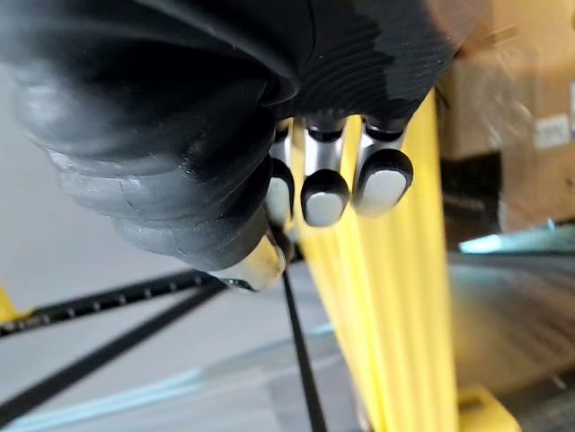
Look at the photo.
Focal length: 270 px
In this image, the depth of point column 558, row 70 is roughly 12.9 inches.
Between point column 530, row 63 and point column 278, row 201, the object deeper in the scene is point column 530, row 63.
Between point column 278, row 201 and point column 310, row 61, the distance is 2.3 inches.
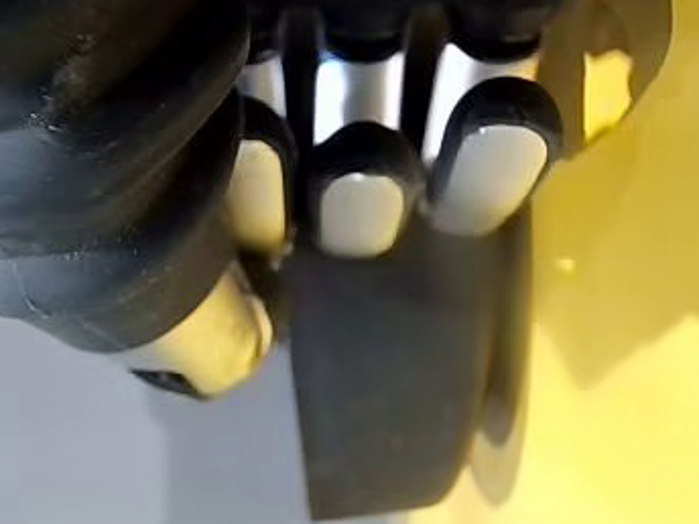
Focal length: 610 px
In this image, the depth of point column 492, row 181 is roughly 4.7 inches.
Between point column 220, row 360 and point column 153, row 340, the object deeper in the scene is point column 220, row 360.
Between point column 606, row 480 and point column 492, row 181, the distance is 2.8 inches.
